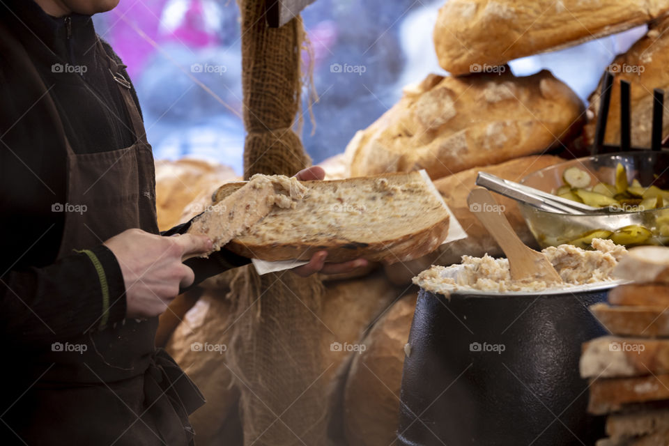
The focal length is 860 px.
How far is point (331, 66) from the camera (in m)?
1.530
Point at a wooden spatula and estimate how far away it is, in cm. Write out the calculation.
Location: (511, 240)
Edges: (470, 192), (546, 282)
Size in the image = sqrt((546 - 470)**2 + (282 - 192)**2) = 118 px
Physical size ~ 12.2 cm
Depth = focal length * physical size / size in the image = 860 * 12.2 / 118 = 88.9 cm
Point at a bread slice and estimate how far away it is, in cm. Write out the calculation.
Location: (351, 220)
Edges: (228, 245), (447, 212)
Size in the image = sqrt((447 - 228)**2 + (245 - 212)**2) = 221 px
Physical size ~ 26.3 cm
Depth = focal length * physical size / size in the image = 860 * 26.3 / 221 = 102.3 cm
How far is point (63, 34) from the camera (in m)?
0.852
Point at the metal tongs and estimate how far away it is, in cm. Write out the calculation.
Location: (534, 196)
Edges: (476, 179), (605, 211)
Size in the image = sqrt((605 - 476)**2 + (211 - 179)**2) = 133 px
Physical size ~ 17.6 cm
Depth = focal length * physical size / size in the image = 860 * 17.6 / 133 = 113.8 cm
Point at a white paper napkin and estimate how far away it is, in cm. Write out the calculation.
Location: (290, 264)
Edges: (257, 270), (451, 212)
Size in the image = sqrt((451 - 257)**2 + (270 - 212)**2) = 202 px
Physical size ~ 23.4 cm
Depth = focal length * physical size / size in the image = 860 * 23.4 / 202 = 99.6 cm
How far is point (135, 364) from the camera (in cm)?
90.7
